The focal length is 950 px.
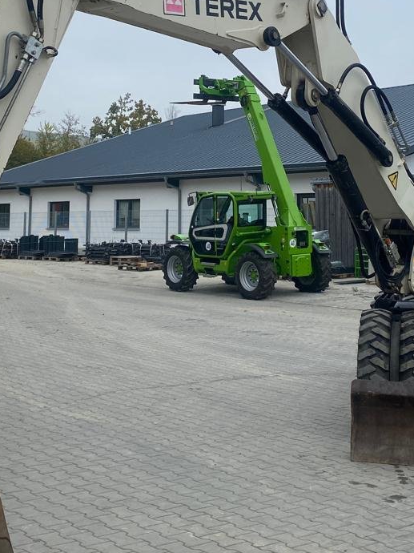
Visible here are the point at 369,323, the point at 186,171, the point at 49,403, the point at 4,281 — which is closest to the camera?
the point at 369,323

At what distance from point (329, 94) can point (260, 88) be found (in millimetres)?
590

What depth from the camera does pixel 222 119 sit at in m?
37.0

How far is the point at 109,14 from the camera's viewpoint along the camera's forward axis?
5845 mm

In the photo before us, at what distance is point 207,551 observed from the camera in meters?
5.33

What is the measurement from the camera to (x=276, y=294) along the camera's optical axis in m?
21.5

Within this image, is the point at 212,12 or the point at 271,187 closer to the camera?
the point at 212,12

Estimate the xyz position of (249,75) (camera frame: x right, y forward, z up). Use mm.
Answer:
(313, 6967, 1490)

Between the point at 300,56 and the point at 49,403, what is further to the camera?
the point at 49,403

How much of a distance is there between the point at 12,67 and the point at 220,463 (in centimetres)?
335

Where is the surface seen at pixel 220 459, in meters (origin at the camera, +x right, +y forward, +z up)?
(0.11, 7.19, -1.31)

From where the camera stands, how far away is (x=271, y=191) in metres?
21.0

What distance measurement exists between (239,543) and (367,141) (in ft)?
12.0

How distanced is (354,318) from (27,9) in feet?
40.5

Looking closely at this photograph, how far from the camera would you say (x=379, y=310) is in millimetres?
7952

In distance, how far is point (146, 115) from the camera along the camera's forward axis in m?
64.6

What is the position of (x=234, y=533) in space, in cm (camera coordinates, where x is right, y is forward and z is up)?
(16, 562, -142)

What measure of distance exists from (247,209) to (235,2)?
49.3ft

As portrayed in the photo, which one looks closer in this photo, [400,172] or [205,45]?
[205,45]

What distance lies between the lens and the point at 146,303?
65.2 feet

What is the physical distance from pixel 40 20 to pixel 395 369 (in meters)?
3.91

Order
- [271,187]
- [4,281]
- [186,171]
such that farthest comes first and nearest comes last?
1. [186,171]
2. [4,281]
3. [271,187]

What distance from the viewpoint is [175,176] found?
3211 cm
